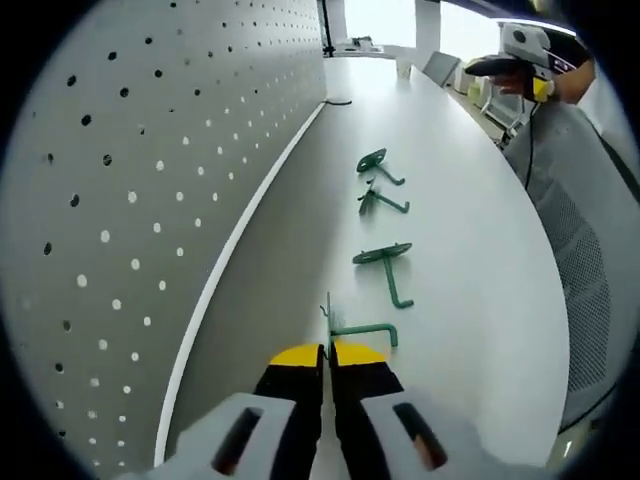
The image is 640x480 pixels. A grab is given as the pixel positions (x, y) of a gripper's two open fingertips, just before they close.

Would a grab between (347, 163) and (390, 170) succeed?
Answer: Yes

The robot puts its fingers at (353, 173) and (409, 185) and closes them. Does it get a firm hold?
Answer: No

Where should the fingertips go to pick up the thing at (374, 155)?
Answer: [[364, 152], [385, 177]]

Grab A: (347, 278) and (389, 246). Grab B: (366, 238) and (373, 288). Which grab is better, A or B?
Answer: B

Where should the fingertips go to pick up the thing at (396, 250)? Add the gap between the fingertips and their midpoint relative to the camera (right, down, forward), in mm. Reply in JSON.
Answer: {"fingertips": [[370, 289], [396, 232]], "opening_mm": 56, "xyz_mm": [46, 10, 153]}

